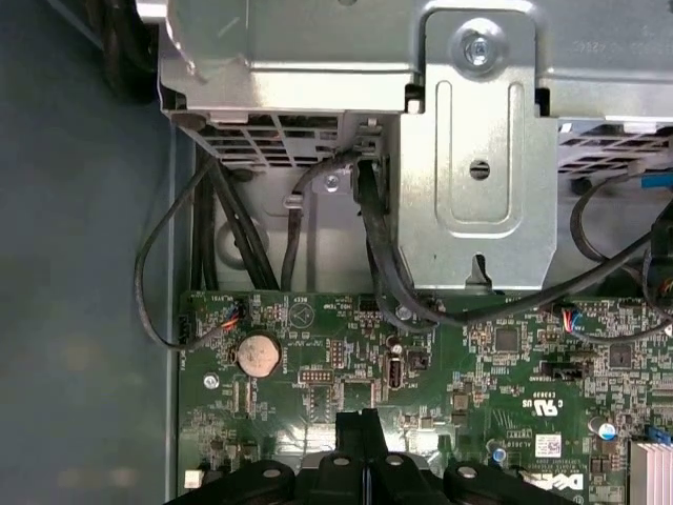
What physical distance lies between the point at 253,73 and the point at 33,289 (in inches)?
3.39

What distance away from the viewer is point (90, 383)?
0.14m

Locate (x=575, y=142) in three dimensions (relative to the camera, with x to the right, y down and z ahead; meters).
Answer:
(0.091, -0.043, 0.156)

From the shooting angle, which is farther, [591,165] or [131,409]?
[591,165]

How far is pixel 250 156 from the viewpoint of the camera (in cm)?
18.8

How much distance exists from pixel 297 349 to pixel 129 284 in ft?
0.27

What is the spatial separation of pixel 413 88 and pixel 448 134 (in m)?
0.02

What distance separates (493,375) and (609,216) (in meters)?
0.11

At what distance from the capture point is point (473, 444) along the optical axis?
207 mm

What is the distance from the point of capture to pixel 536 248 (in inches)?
4.92

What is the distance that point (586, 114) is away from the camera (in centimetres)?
12.8

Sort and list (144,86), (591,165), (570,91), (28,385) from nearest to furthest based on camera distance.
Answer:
1. (28,385)
2. (570,91)
3. (144,86)
4. (591,165)

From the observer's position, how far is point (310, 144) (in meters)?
0.17

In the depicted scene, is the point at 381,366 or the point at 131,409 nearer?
the point at 131,409

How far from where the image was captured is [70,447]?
0.12m

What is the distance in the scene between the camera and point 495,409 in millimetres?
207

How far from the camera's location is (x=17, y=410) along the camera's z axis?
0.10 metres

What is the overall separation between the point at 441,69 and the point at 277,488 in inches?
4.80

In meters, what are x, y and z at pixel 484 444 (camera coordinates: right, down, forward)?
(0.075, 0.094, 0.207)

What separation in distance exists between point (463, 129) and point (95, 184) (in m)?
0.12

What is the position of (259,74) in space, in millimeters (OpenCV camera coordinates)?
(-23, -55, 126)

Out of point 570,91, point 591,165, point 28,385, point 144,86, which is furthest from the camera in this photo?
point 591,165

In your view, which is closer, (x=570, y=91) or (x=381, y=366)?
(x=570, y=91)
